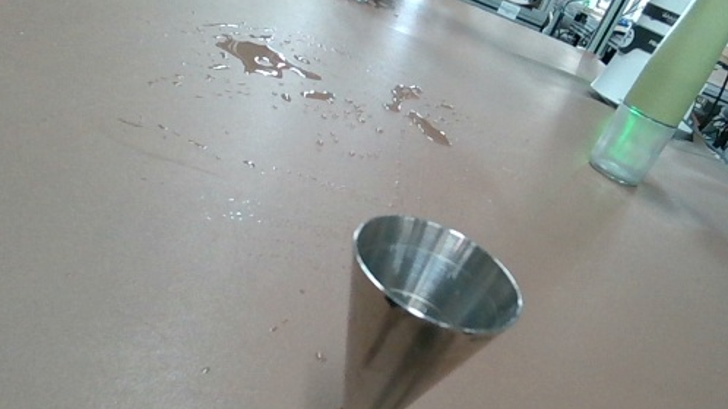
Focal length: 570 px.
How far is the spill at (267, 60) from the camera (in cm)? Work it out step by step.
Real span ~ 9.7 cm
Edge pixels: (223, 50), (312, 71)
Apparent span = sqrt((312 - 223)**2 + (71 - 50)**2) = 91 px
Depth = focal length * real span / apparent span = 570 * 9.7 / 91 = 60.8 cm
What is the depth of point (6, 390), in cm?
20.5
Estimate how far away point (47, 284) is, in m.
0.252
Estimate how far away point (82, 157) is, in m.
0.341
